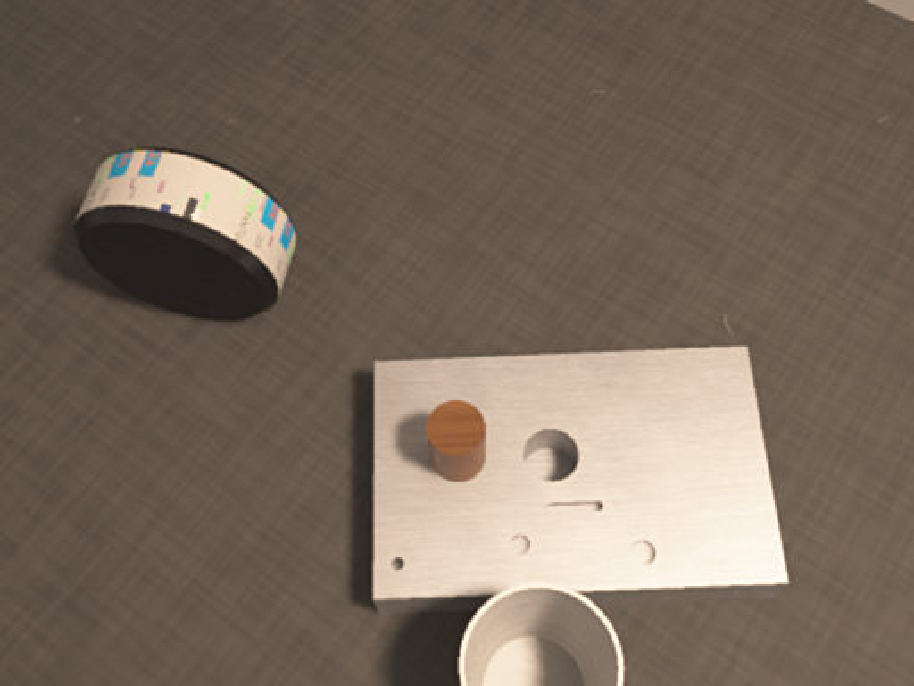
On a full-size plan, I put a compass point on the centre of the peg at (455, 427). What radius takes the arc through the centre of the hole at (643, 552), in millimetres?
~78 millimeters
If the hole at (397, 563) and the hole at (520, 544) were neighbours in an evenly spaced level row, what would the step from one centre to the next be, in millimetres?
~46 millimeters
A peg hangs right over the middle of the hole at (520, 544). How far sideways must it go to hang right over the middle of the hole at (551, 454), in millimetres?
~37 millimeters
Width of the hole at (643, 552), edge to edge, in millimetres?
~9 millimeters
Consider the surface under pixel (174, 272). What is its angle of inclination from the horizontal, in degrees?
~90 degrees
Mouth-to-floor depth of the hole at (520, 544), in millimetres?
~3 millimeters
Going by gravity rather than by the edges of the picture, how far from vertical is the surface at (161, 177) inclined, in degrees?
~88 degrees
